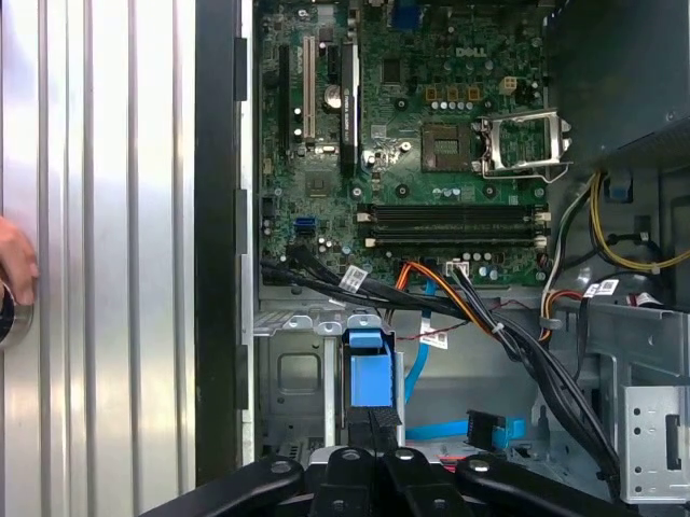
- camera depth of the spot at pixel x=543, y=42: 369 millimetres
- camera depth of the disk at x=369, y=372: 220 millimetres
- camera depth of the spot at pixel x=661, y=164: 325 millimetres
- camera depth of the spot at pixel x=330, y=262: 358 millimetres
